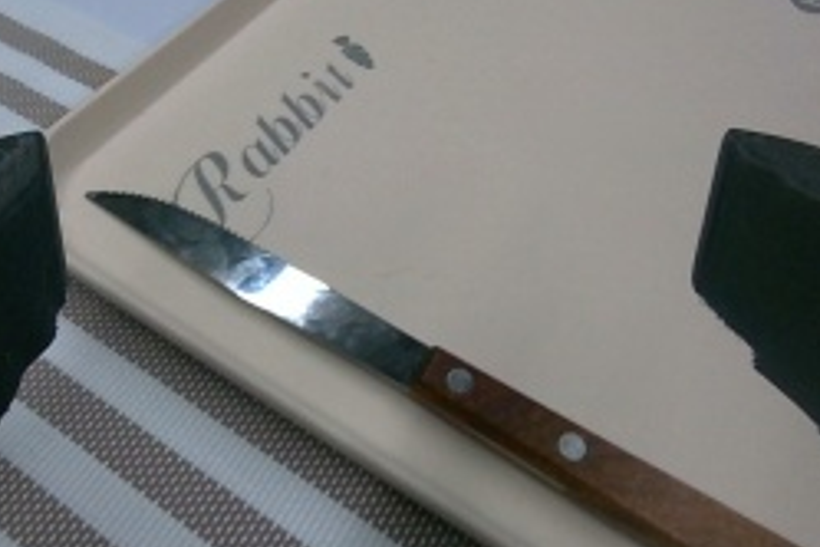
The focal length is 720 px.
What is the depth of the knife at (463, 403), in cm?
16.8
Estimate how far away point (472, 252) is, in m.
0.202
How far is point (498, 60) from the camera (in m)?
0.257
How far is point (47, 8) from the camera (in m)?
0.271
